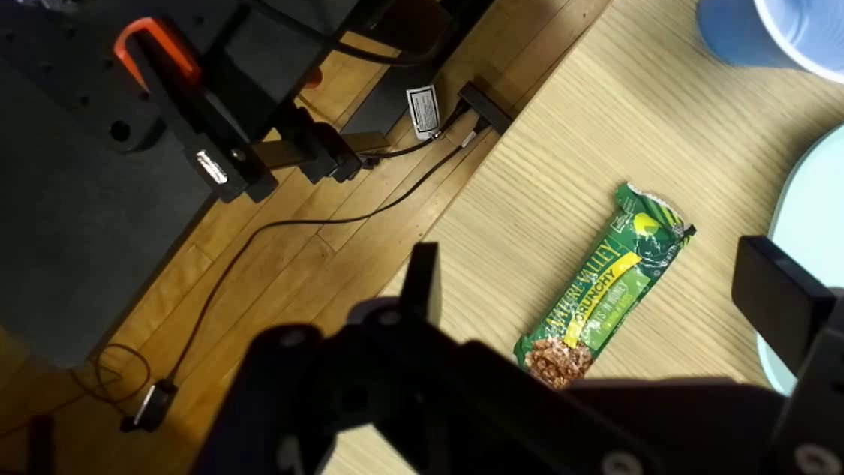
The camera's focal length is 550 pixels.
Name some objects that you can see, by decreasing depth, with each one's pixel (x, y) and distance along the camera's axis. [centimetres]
1. green granola bar: [639, 244], 30.4 cm
2. orange and black clamp: [163, 64], 27.5 cm

